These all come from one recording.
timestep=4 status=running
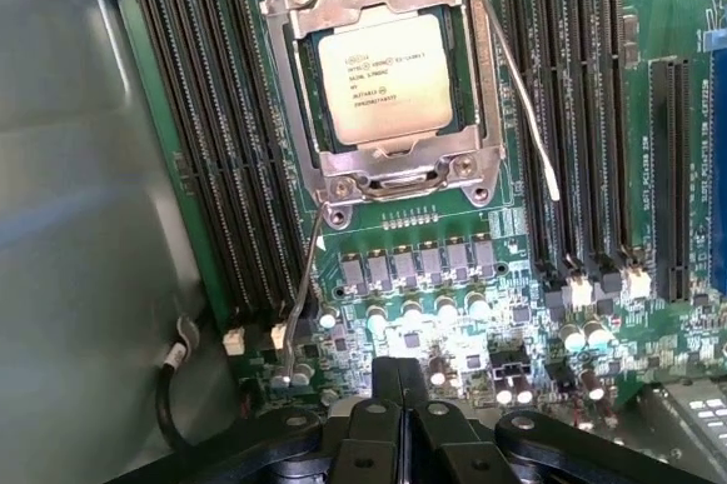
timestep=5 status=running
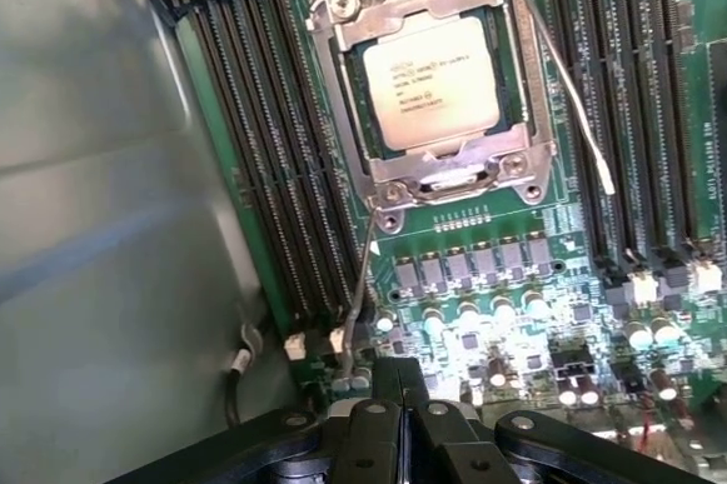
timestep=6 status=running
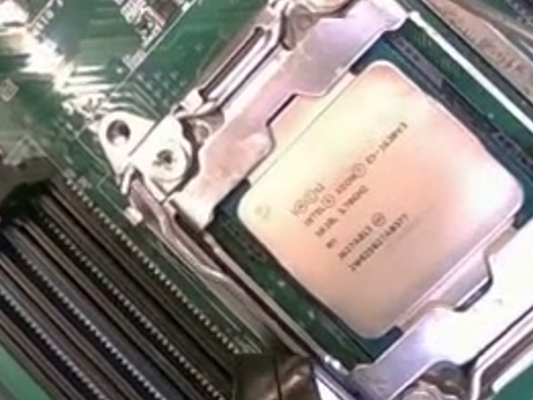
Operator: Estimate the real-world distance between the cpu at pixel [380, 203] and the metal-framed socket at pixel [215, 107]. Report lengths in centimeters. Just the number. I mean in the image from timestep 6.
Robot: 3.7
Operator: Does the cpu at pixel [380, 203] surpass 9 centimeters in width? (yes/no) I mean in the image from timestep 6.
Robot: No
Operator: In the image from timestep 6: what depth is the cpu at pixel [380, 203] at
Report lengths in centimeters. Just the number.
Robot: 15.0
